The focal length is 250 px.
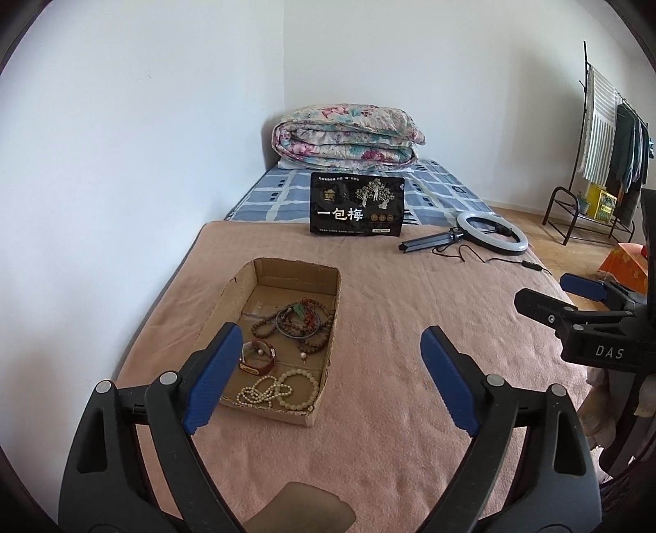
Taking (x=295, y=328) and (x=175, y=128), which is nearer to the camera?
(x=295, y=328)

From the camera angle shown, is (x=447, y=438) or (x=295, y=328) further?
(x=295, y=328)

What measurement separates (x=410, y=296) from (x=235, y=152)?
749 mm

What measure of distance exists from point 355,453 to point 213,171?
75.7cm

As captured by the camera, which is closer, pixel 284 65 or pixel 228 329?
pixel 228 329

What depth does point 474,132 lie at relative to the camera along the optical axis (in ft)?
4.70

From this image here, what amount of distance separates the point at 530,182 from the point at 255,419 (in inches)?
93.48

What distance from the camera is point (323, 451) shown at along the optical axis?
236mm

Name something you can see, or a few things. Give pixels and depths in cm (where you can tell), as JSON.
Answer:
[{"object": "pale bead bracelet", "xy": [298, 388]}, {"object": "pink blanket", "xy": [390, 409], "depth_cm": 28.0}, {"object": "small white bead strand", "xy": [259, 392]}, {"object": "brown strap", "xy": [258, 356], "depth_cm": 34.0}, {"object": "shallow cardboard box", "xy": [283, 335], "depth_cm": 37.7}]

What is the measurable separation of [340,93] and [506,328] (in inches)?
61.64

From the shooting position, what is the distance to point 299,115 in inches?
40.40

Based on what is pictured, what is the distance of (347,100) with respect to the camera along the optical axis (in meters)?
1.39

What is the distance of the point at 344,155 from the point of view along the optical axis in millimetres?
1136

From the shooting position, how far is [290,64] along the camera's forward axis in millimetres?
1249

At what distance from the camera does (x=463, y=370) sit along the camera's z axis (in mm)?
80

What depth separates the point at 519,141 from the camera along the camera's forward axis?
4.580 feet

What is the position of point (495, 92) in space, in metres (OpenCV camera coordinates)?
(1.210, -1.207, 1.229)

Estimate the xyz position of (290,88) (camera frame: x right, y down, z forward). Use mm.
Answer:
(-246, -1088, 1345)
